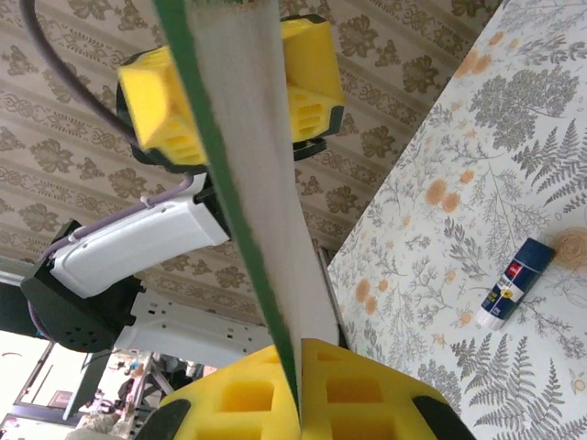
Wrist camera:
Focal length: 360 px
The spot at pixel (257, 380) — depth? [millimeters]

about 71 millimeters

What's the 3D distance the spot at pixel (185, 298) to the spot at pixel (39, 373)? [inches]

about 140.1 inches

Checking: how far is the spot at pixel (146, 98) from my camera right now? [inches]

about 5.2 inches

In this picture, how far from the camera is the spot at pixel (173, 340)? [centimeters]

about 43.6 centimeters

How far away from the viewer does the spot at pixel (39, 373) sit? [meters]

about 3.364 meters

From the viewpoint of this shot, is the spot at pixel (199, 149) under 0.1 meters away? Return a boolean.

false

